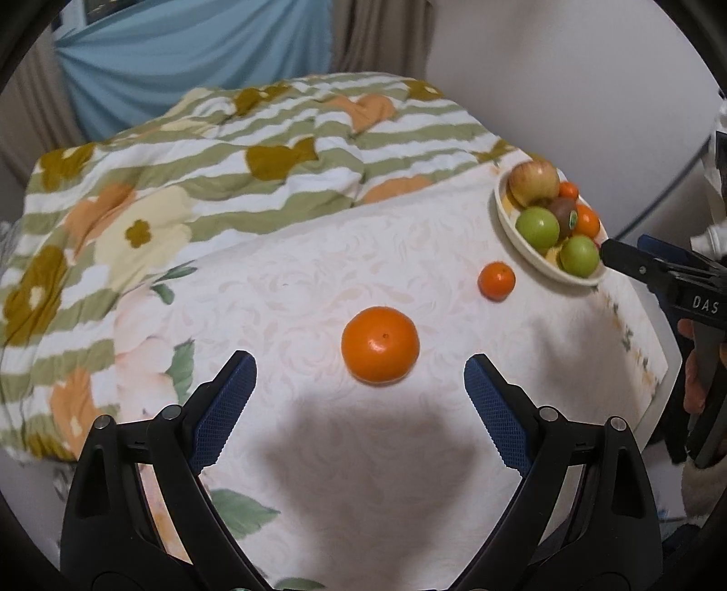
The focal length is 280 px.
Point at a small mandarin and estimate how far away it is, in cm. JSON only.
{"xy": [496, 281], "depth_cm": 24.4}
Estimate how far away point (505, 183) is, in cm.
32.8
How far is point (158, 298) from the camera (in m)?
0.24
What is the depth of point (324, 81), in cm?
91.3
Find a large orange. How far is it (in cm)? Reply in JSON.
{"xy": [379, 345], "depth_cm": 18.6}
